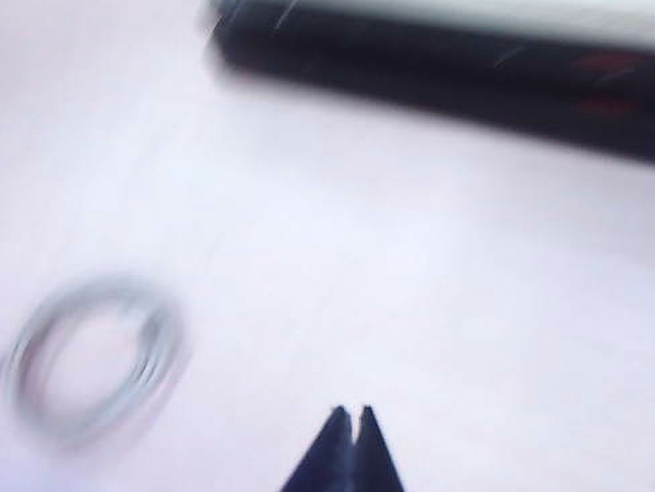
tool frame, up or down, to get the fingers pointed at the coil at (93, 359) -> Down.
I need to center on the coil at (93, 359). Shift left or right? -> Left.
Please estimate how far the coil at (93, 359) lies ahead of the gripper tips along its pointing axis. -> 145 millimeters.
